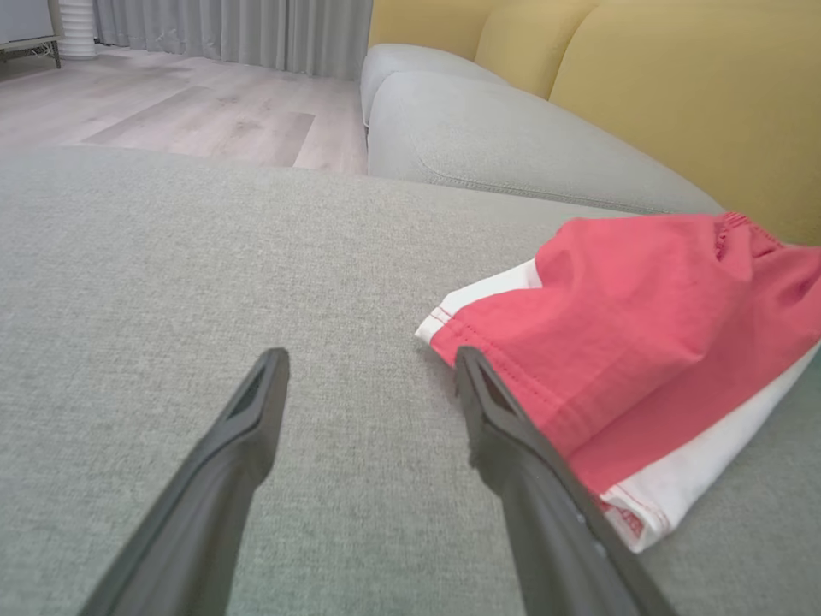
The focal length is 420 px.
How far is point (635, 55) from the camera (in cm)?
102.6
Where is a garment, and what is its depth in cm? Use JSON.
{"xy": [648, 334], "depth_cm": 17.4}
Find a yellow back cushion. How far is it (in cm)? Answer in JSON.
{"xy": [758, 92], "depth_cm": 68.3}
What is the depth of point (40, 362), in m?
0.169
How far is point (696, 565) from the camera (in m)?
0.146
